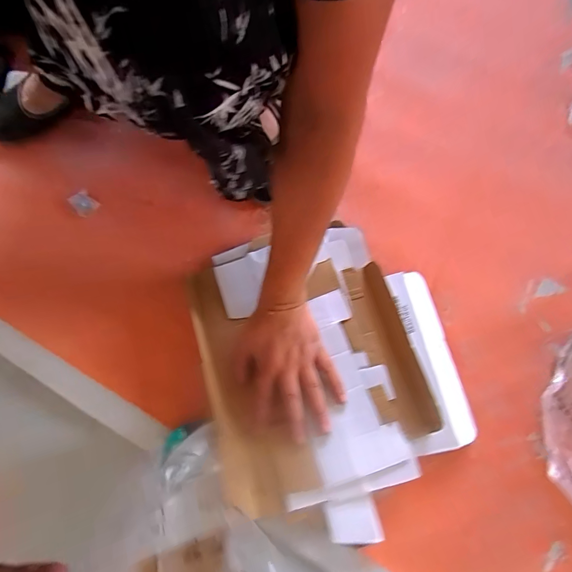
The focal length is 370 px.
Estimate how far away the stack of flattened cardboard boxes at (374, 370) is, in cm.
45.8
